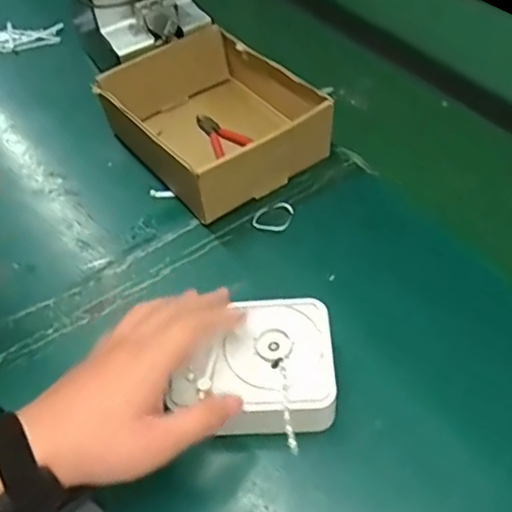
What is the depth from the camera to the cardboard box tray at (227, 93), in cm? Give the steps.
Opposite edges: (148, 168), (312, 85)
Real size parallel to the image plane ≈ 20.4 cm
Size in the image = √((312 − 148)² + (168 − 85)²) = 184 px
Focal length ≈ 580 px
Distance = focal length × real size ÷ size in the image = 580 × 20.4 ÷ 184 = 64.3 cm
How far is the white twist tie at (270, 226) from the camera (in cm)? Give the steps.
Opposite edges: (251, 225), (294, 210)
Real size parallel to the image plane ≈ 4.6 cm
Size in the image = √((294 − 251)² + (225 − 210)²) = 46 px
Distance = focal length × real size ÷ size in the image = 580 × 4.6 ÷ 46 = 58.0 cm
